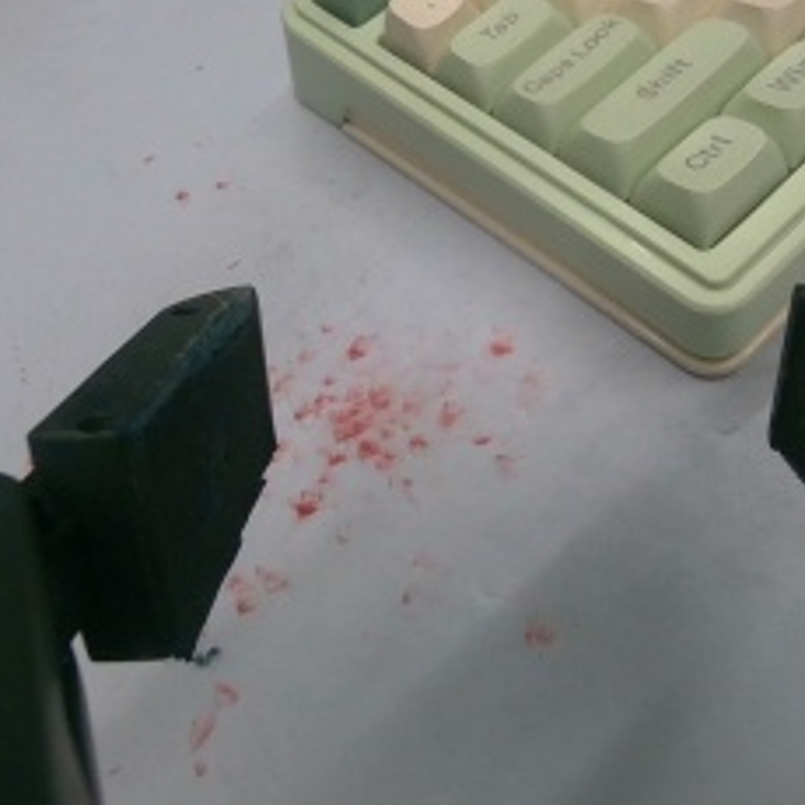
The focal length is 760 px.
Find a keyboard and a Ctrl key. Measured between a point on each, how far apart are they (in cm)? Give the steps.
Keyboard: at (680, 120), depth ≈ 13.9 cm
Ctrl key: at (712, 180), depth ≈ 12.8 cm
Offset across the image ≈ 1.4 cm
Depth offset = 13.9 - 12.8 = 1.1 cm
Total distance = sqrt(offset across the image^2 + depth offset^2) = sqrt(1.4^2 + 1.1^2) = 1.8 cm
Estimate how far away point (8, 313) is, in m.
0.201
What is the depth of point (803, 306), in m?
0.097
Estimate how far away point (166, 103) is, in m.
0.233
